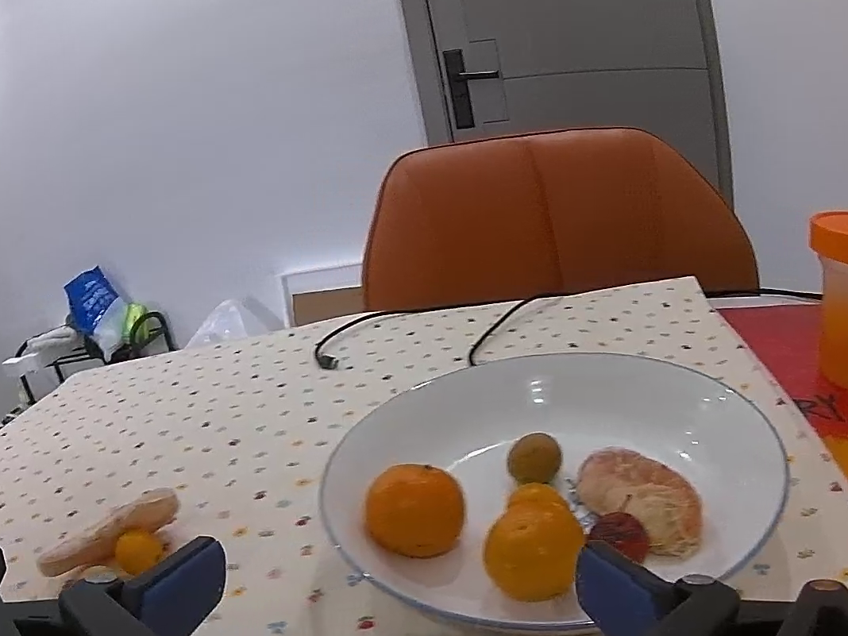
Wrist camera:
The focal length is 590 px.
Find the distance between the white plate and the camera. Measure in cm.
32.1 cm.
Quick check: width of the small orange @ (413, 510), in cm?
4.1 cm.
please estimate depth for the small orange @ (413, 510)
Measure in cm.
23.5 cm.
